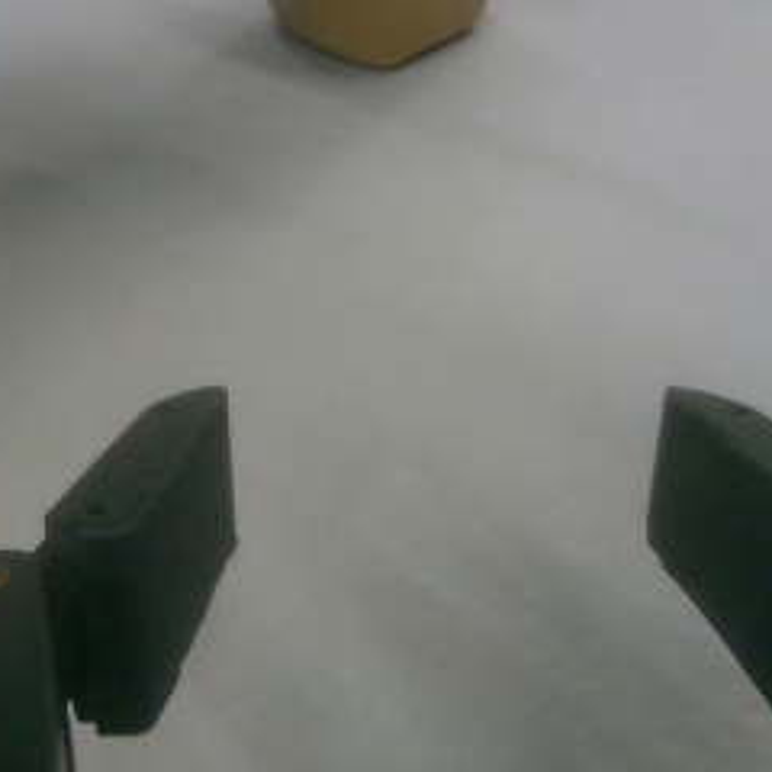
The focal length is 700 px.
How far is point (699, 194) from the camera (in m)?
0.19
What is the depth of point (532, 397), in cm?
15.2
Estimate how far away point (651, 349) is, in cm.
15.8
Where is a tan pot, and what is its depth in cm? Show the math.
Pixel: (374, 33)
Edges: (294, 33), (461, 33)
Span in pixels = 461 − 294 = 167 px
Actual span ≈ 6.0 cm
Distance from the camera = focal length × actual span / span in pixels = 700 × 6.0 / 167 = 25.1 cm
